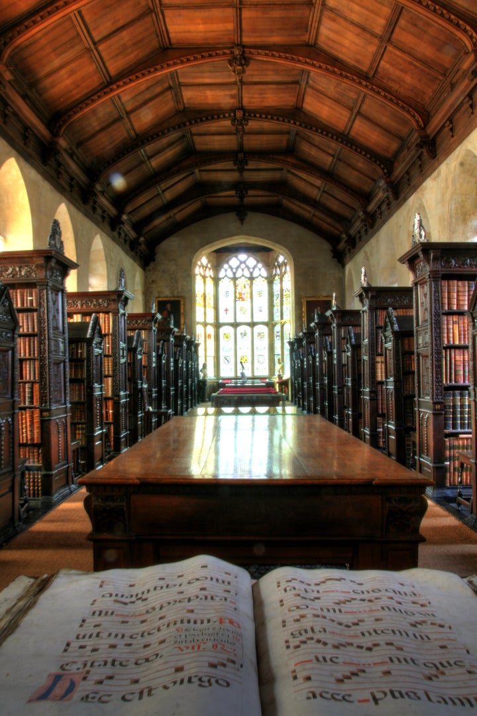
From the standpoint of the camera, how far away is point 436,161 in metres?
9.04

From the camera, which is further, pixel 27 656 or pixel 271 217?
pixel 271 217

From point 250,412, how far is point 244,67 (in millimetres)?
7386

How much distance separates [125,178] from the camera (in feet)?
41.3

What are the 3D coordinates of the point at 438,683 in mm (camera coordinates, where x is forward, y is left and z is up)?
(710, -288, -469)

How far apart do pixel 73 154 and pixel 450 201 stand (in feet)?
24.3

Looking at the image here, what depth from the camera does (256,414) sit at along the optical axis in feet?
13.2

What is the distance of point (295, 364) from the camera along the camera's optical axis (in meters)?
15.1

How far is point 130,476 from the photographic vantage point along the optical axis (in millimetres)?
1810

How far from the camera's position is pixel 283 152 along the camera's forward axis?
13695 mm

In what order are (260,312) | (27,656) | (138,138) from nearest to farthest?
(27,656) < (138,138) < (260,312)

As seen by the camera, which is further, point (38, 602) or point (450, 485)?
point (450, 485)

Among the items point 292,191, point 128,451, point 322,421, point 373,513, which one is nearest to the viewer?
point 373,513

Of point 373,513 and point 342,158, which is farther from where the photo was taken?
point 342,158

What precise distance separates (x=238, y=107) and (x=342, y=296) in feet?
26.3

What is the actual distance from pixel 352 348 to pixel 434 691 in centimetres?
716

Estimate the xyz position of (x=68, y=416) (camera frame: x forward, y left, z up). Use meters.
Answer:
(5.47, 1.88, -0.64)

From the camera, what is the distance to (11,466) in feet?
13.0

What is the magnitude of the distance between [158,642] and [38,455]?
473 cm

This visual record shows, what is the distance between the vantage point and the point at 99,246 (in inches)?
500

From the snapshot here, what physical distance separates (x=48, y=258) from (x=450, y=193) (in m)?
6.86

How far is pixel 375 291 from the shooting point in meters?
6.96

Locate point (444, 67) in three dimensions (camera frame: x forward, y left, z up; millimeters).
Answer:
(7719, -3219, 4535)
